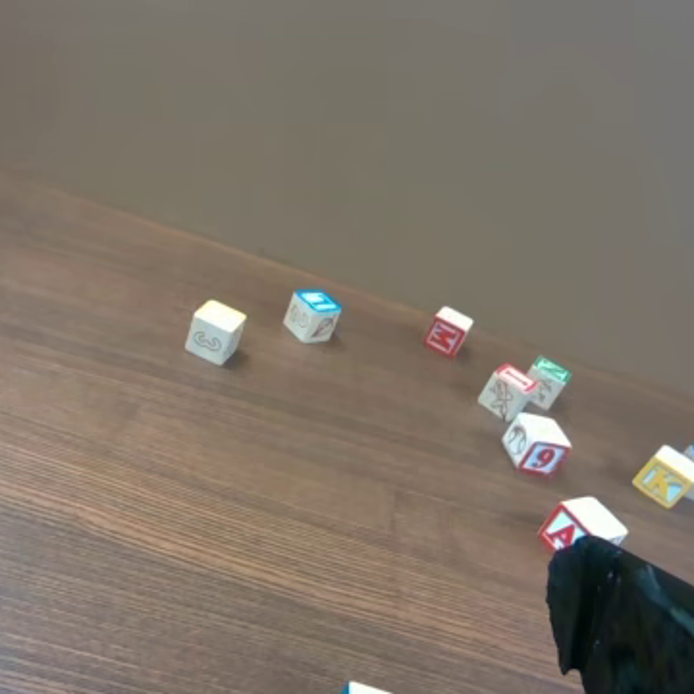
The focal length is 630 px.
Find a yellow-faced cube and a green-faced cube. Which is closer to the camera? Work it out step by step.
Yellow-faced cube: at (664, 480), depth ≈ 45.3 cm
Green-faced cube: at (554, 376), depth ≈ 51.8 cm
Compare the depths: 45.3 < 51.8
Closer: yellow-faced cube
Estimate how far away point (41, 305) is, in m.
0.437
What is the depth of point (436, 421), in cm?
46.2
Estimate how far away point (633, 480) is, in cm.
47.3
